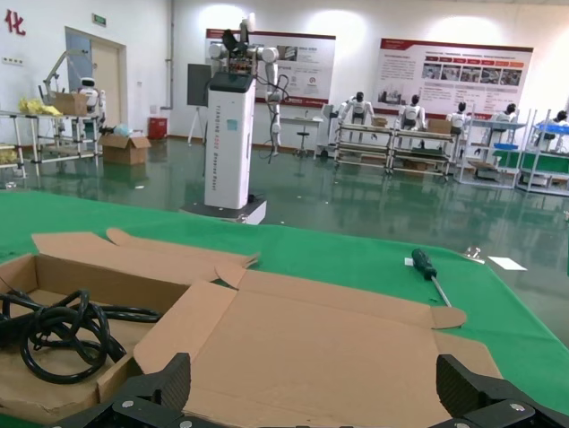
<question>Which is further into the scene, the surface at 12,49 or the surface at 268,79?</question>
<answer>surface at 12,49</answer>
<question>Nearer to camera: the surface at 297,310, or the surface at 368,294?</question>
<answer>surface at 297,310</answer>
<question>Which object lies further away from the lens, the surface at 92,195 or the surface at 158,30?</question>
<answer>surface at 158,30</answer>
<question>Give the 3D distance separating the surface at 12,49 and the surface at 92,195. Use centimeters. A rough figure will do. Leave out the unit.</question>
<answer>271</answer>
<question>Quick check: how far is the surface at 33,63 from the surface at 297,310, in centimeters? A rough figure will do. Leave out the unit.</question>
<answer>603</answer>
